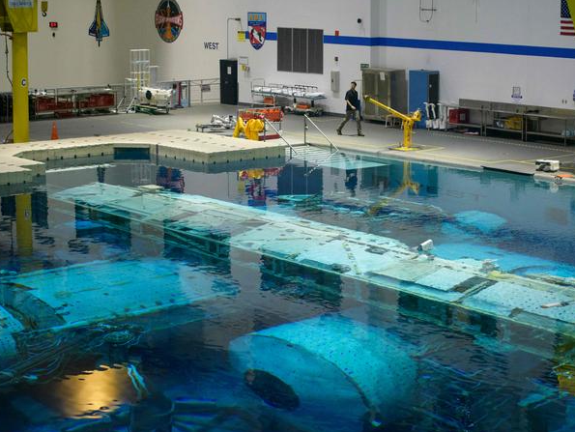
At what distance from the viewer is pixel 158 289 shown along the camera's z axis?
14797 mm

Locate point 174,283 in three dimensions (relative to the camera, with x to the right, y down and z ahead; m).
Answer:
(-1.65, 0.99, 15.08)

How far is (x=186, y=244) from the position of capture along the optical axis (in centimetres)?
1726

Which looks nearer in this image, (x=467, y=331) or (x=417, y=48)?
(x=467, y=331)

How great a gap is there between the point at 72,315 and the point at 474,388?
5.48 metres

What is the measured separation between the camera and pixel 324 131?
2993 centimetres

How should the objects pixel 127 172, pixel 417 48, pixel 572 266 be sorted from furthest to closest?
pixel 417 48, pixel 127 172, pixel 572 266

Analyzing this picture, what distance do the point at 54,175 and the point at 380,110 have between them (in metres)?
11.5

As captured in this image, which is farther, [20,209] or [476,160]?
[476,160]

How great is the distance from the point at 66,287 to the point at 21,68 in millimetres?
12880

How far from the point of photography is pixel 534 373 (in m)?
11.7

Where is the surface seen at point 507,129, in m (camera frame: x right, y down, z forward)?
(6.03, -2.38, 28.32)

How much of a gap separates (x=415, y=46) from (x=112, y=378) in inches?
831

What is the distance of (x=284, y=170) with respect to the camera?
24.4 metres

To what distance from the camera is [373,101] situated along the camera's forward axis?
2728 cm

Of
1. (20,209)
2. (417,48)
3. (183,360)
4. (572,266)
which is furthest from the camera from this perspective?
(417,48)

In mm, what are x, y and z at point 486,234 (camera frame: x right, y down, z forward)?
(3466, 320, 18027)

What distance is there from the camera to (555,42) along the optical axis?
2662 cm

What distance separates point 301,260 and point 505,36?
14.2m

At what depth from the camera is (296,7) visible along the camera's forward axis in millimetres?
33854

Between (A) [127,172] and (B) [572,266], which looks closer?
(B) [572,266]

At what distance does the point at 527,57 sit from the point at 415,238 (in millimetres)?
11536

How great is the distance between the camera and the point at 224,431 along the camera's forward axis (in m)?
10.2
